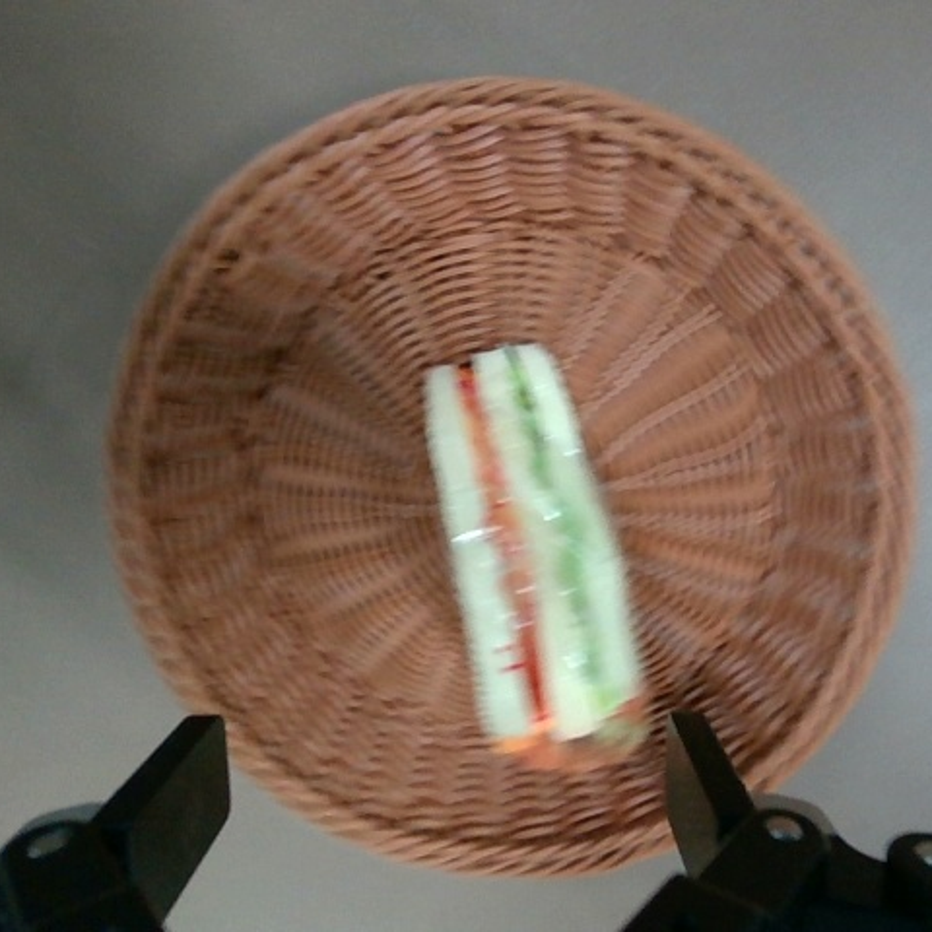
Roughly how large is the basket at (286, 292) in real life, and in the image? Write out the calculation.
True size ≈ 28.8 cm
Edge pixels: (109, 477), (913, 477)
Size in the image = 913 - 109 = 804 px
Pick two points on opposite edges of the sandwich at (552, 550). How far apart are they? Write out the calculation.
True size ≈ 5.2 cm
Edge pixels: (450, 571), (616, 538)
Size in the image = √((616 - 450)² + (571 - 538)²) = 169 px
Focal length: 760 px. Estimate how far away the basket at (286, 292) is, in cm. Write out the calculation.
Distance = focal length × true size / size in the image = 760 × 28.8 / 804 = 27.2 cm
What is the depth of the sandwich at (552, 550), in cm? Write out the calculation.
Distance = focal length × true size / size in the image = 760 × 5.2 / 169 = 23.4 cm
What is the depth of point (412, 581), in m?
0.315
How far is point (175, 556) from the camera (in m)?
0.295
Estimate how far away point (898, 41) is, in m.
0.275
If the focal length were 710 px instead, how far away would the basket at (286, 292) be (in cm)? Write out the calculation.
Distance = focal length × true size / size in the image = 710 × 28.8 / 804 = 25.4 cm
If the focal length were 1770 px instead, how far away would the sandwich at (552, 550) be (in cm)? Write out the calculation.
Distance = focal length × true size / size in the image = 1770 × 5.2 / 169 = 54.5 cm
